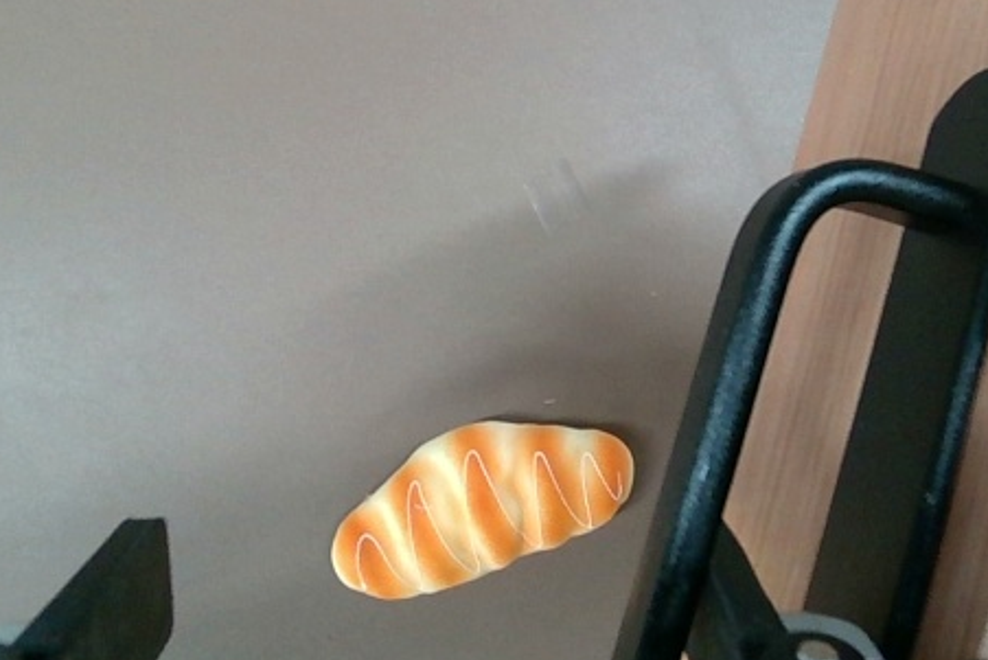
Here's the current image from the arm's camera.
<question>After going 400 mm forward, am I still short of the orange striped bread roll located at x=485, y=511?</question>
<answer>No.</answer>
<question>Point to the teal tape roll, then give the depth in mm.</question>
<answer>No teal tape roll visible.</answer>
